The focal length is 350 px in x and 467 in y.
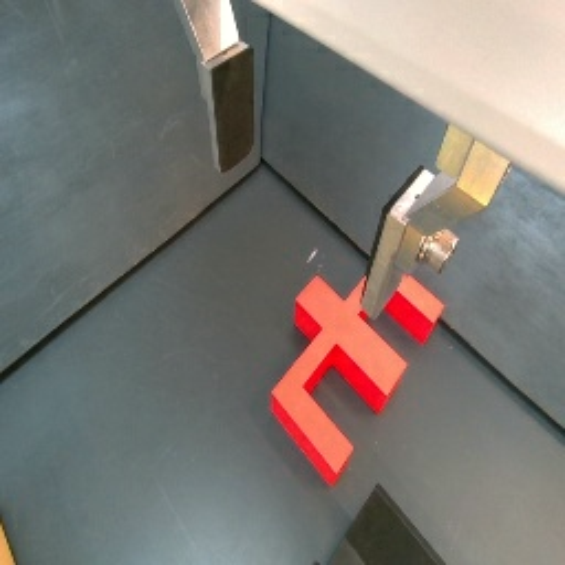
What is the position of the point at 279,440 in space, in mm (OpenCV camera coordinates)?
(3, 97, 286)

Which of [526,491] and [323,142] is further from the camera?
[323,142]

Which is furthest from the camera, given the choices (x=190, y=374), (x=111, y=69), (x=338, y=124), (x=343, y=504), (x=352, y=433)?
(x=338, y=124)

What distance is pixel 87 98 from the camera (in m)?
0.326

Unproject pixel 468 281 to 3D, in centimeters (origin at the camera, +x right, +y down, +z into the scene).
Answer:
(18.0, -0.2, 31.9)

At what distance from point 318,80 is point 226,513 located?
1.147 feet

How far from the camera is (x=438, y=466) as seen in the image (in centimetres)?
27.7

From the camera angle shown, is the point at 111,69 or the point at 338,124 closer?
the point at 111,69

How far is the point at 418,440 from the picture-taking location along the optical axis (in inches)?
11.29

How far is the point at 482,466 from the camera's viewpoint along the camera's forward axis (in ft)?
0.908

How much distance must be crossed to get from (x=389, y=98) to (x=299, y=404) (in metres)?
0.255

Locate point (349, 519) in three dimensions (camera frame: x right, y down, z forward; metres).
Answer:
(0.056, 0.133, 0.259)

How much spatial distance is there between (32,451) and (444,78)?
1.128 feet

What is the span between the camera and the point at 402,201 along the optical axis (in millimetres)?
112

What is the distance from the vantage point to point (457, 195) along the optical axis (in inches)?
3.74

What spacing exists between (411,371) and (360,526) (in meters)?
0.119

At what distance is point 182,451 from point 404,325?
0.725ft

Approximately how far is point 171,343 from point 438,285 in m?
0.260

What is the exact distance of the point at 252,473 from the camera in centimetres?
27.4

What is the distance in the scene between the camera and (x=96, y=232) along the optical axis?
1.108ft

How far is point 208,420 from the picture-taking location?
0.293 m

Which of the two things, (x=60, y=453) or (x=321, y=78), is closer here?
(x=60, y=453)

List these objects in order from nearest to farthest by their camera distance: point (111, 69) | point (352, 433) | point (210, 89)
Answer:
point (210, 89), point (352, 433), point (111, 69)
